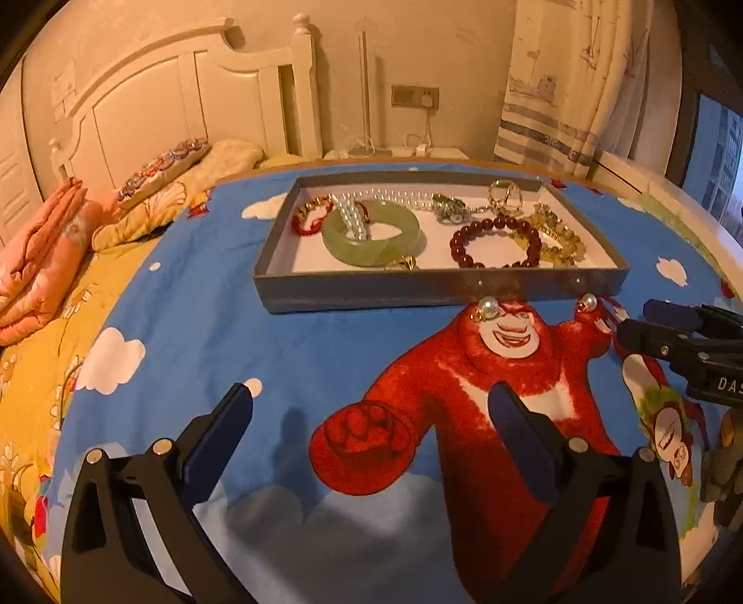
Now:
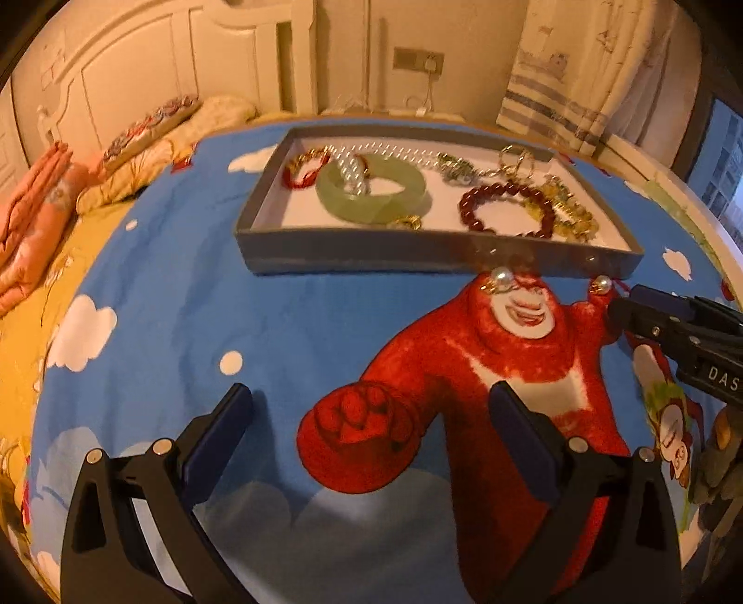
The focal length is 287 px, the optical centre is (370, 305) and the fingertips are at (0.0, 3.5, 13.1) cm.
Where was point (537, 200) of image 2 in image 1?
[524, 231]
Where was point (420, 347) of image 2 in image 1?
[415, 370]
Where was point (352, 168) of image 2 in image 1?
[353, 215]
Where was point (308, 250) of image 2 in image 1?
[317, 291]
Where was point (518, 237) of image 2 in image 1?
[504, 268]
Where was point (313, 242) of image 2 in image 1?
[321, 284]
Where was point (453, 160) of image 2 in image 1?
[446, 200]
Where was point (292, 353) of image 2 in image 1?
[304, 379]
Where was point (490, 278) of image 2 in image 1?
[477, 307]
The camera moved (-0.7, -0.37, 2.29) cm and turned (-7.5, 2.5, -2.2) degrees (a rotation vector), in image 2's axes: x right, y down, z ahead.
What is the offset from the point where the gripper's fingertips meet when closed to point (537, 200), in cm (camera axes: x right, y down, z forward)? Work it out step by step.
Same point in image 1: (524, 231)
Lens distortion: too large to triangulate
Estimated depth ≈ 19.2 cm
Right of the camera ≈ 13.5 cm
Down from the camera ≈ -8.5 cm
From the fingertips = (right, down, depth) − fingertips = (13.5, -8.5, 19.2) − (0.0, 3.5, 13.1) = (13.5, -12.0, 6.1) cm
Would closing now pinch that exact spot? no
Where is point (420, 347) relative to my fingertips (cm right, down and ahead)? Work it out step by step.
Same point in image 1: (415, 370)
Lens distortion: small
With the camera's turn undone = (415, 370) rotated by (7.5, -2.5, 2.2) degrees = (400, 333)
Disparity in x = 400 − 420 = -20 px
Pixels from centre = 400 − 370 = 30 px
Depth = (focal length × move right − pixels from centre × move ahead) / disparity = (287 × (-0.7) − 30 × 2.29) / (-20) = (-200.9 − 68.7) / (-20) = -269.6 / (-20) = 13.5 cm
Right of the camera = (x − centre x) × depth / focal length = (420 − 370) × 13.5 / 287 = 2.4 cm
Down from the camera = (y − centre y) × depth / focal length = (347 − 305) × 13.5 / 287 = 2.0 cm
From the fingertips = (right, down, depth) − fingertips = (2.4, 2.0, 13.5) − (0.0, 3.5, 13.1) = (2.4, -1.5, 0.4) cm
Would closing now pinch that exact spot? maybe
